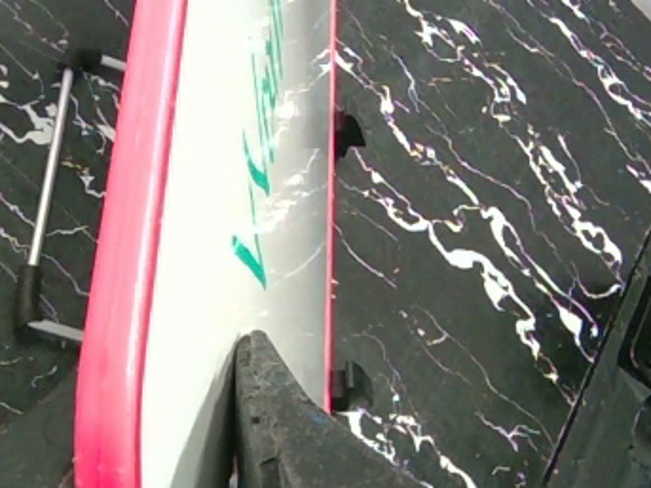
<question>Which one is closer up, the spot at x=14, y=247 or the spot at x=196, y=375?
(A) the spot at x=196, y=375 (B) the spot at x=14, y=247</question>
<answer>(A) the spot at x=196, y=375</answer>
<question>What's the range from the camera to the spot at x=150, y=46?
(A) 179 mm (B) 337 mm (C) 635 mm (D) 95 mm</question>
<answer>(D) 95 mm</answer>
<question>At what distance from the camera does the spot at x=264, y=194 appear?
(A) 39 mm (B) 81 mm (C) 168 mm</question>
<answer>(C) 168 mm</answer>
